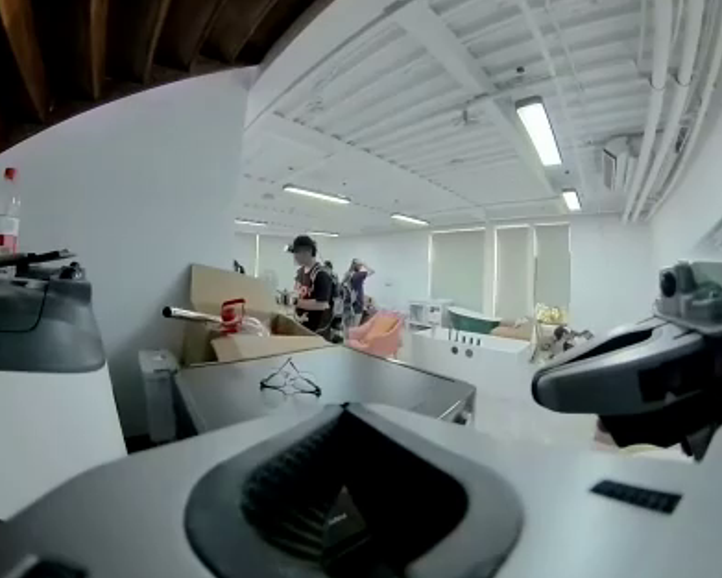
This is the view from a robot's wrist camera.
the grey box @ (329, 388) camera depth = 64 centimetres
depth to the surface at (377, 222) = 608 centimetres
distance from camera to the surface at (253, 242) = 581 centimetres
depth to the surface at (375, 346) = 377 centimetres
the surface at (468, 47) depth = 143 centimetres
